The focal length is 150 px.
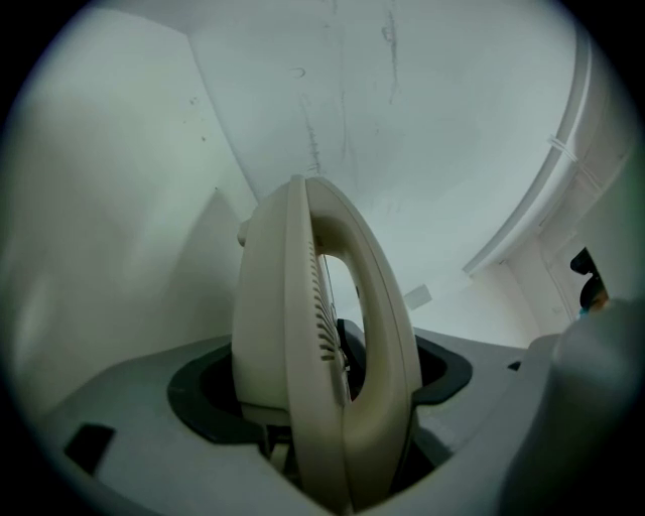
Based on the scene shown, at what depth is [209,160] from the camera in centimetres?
15.6

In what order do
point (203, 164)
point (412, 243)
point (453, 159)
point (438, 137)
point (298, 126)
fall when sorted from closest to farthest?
point (203, 164) → point (298, 126) → point (438, 137) → point (453, 159) → point (412, 243)

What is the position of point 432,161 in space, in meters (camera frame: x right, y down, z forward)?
(0.269, -0.236, 0.293)

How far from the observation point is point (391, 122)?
0.716ft

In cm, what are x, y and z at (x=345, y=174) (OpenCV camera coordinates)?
(4.4, -17.3, 29.6)

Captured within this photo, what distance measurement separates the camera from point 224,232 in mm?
180

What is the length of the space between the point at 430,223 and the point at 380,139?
1.277 ft

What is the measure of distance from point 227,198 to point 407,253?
0.674 metres

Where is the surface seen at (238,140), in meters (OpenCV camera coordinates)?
(-0.144, -0.196, 0.199)

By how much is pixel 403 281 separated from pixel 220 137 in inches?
42.20

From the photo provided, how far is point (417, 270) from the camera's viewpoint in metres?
0.831

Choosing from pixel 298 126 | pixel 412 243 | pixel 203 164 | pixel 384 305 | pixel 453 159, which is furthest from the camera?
pixel 412 243

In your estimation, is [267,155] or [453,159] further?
[453,159]

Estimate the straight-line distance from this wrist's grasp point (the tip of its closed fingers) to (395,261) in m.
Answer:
0.636

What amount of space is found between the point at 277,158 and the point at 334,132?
4.38 inches

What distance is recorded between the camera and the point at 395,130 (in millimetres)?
231

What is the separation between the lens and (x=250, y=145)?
0.693ft

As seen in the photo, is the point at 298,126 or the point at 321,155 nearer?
the point at 298,126

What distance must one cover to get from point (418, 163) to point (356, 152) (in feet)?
0.548

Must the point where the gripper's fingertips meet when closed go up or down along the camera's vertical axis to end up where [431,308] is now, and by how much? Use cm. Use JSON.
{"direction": "down", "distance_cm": 45.0}

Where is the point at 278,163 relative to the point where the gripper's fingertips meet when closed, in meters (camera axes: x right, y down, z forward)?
(-0.092, -0.226, 0.140)

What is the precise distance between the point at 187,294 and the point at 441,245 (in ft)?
2.949

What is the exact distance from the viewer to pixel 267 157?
23.6cm

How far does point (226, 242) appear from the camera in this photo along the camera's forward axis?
0.181 m

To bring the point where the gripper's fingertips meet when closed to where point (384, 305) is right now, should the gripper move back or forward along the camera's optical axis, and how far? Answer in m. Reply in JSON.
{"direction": "back", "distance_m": 0.055}

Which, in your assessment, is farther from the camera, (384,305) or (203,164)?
(203,164)

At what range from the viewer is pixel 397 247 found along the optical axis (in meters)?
0.567
